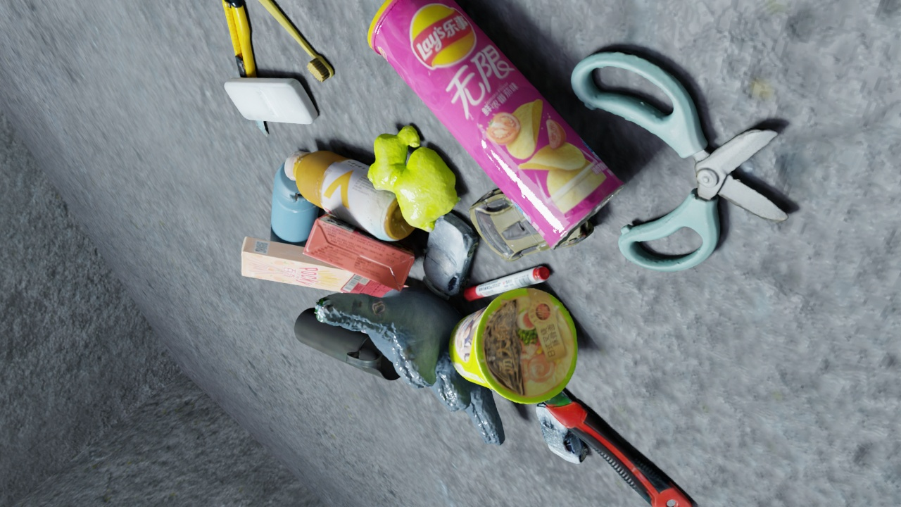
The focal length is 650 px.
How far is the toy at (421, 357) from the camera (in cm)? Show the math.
Endpoints: (317, 302), (504, 438)
True span: about 27.3 cm
Span in pixels = sqrt((504 - 317)^2 + (438 - 302)^2) = 231 px
Distance from the camera = focal length * true span / span in pixels = 650 * 27.3 / 231 = 76.8 cm
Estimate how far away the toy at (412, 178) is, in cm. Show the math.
Endpoints: (376, 138), (446, 214)
True span: about 10.2 cm
Span in pixels = sqrt((446 - 376)^2 + (214 - 138)^2) = 103 px
Distance from the camera = focal length * true span / span in pixels = 650 * 10.2 / 103 = 64.4 cm
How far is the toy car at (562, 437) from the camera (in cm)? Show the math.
Endpoints: (535, 408), (586, 457)
True span: about 8.6 cm
Span in pixels = sqrt((586 - 535)^2 + (457 - 408)^2) = 71 px
Distance from the camera = focal length * true span / span in pixels = 650 * 8.6 / 71 = 78.7 cm
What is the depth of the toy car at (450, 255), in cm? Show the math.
Endpoints: (459, 216), (437, 294)
True span: about 9.0 cm
Span in pixels = sqrt((459 - 437)^2 + (294 - 216)^2) = 81 px
Distance from the camera = focal length * true span / span in pixels = 650 * 9.0 / 81 = 72.2 cm
